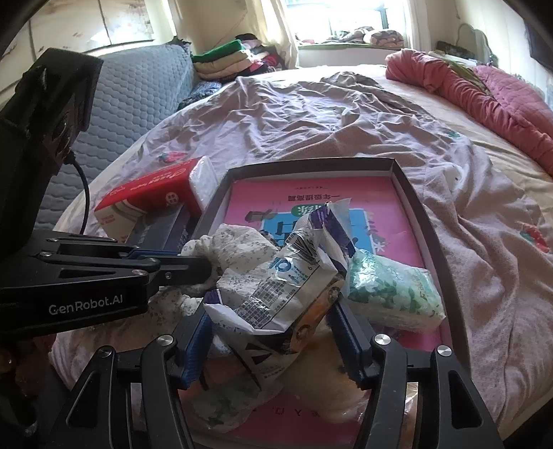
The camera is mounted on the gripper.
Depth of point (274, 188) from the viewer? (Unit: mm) 281 millimeters from the camera.
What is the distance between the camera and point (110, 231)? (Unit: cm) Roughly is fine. Roughly 25 centimeters from the viewpoint.
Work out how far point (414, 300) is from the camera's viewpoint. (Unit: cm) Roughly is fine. It's 11 centimeters away.
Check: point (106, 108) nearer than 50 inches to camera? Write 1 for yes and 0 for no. 1
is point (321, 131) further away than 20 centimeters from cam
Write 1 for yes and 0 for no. 1
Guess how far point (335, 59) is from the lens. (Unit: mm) I'd say 2131 millimeters.
